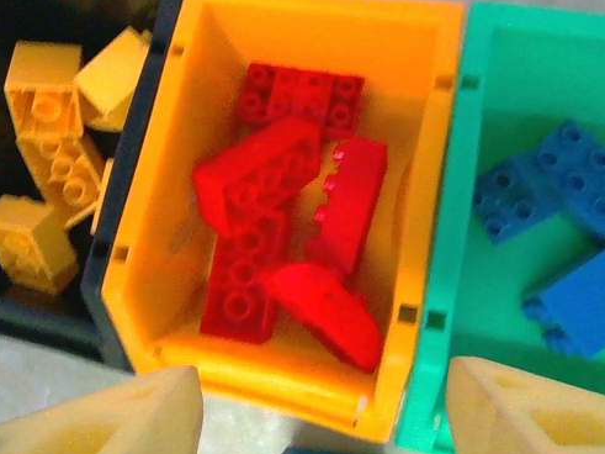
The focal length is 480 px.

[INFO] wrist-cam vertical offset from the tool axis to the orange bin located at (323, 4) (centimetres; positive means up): +6.1
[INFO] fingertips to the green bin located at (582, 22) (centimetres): 16.6
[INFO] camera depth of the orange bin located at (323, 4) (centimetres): 19.8
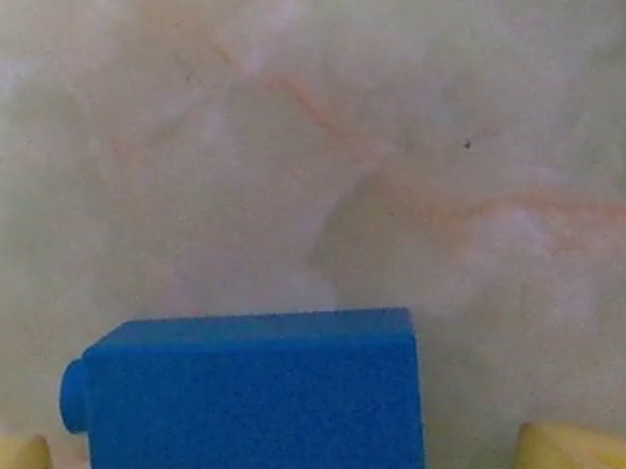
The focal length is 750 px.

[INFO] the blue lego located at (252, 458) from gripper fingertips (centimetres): 1.1
